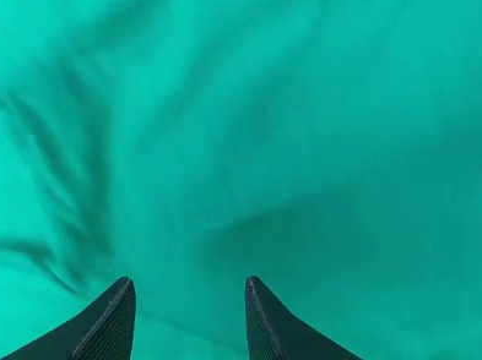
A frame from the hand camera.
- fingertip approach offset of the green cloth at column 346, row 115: 4.3 cm
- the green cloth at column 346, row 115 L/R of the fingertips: Right
